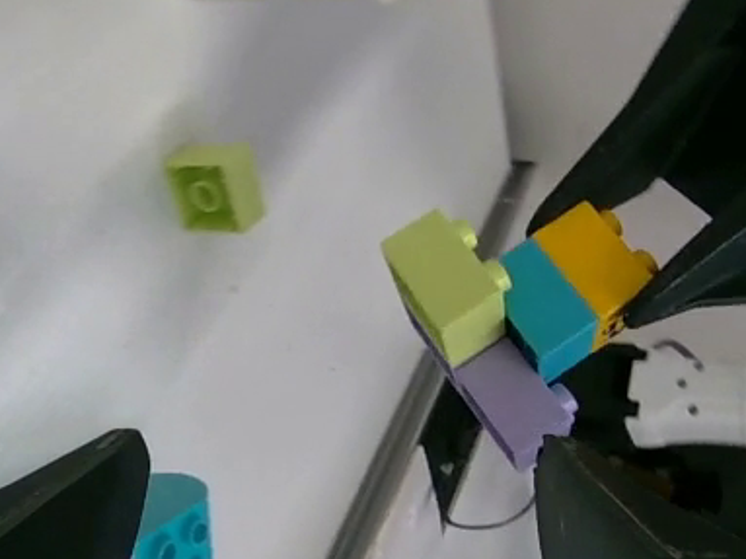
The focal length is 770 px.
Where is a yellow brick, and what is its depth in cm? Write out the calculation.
Location: (581, 242)
Edge pixels: (571, 208), (624, 304)
Apparent span = sqrt((624 - 571)^2 + (304 - 208)^2) = 110 px
True span: about 3.2 cm
Distance from the camera = focal length * true span / apparent span = 770 * 3.2 / 110 = 22.4 cm
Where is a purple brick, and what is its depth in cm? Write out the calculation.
Location: (521, 409)
Edge pixels: (464, 397), (520, 355)
Apparent span = sqrt((520 - 464)^2 + (397 - 355)^2) = 70 px
True span: about 2.0 cm
Distance from the camera = focal length * true span / apparent span = 770 * 2.0 / 70 = 22.0 cm
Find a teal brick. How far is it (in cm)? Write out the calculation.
Location: (550, 322)
Edge pixels: (502, 256), (579, 361)
Apparent span = sqrt((579 - 502)^2 + (361 - 256)^2) = 130 px
True span: about 3.7 cm
Distance from the camera = focal length * true span / apparent span = 770 * 3.7 / 130 = 21.9 cm
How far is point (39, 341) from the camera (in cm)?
26.4
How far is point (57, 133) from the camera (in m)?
0.26
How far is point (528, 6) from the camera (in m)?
0.69
